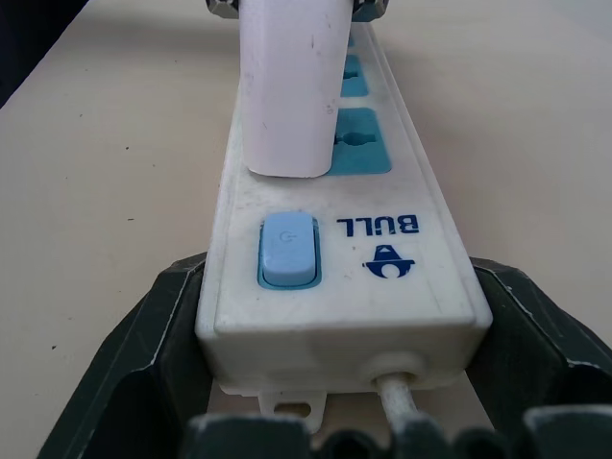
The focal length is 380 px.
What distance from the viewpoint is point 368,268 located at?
0.248 feet

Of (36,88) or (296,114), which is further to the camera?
(36,88)

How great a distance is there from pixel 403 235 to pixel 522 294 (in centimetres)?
2.5

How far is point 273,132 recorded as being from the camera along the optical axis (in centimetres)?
8.8

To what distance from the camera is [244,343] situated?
0.068 m

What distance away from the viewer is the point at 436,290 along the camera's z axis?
0.072 meters

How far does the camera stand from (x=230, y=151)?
0.104 meters

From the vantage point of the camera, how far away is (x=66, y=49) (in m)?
0.205

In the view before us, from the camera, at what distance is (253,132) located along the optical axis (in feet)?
0.295

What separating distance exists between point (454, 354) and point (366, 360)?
17 millimetres

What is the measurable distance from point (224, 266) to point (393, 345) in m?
0.036

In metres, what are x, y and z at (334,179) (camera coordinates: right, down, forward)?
(0.007, -0.012, 0.094)

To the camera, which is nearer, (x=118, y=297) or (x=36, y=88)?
(x=118, y=297)

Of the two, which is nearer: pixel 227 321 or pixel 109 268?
pixel 227 321

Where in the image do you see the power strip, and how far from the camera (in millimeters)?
(334, 257), 78 millimeters

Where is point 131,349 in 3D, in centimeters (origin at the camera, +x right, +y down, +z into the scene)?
(-2.8, 1.9, 6.0)

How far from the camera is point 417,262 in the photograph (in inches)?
3.00

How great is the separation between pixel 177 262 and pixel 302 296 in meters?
0.034
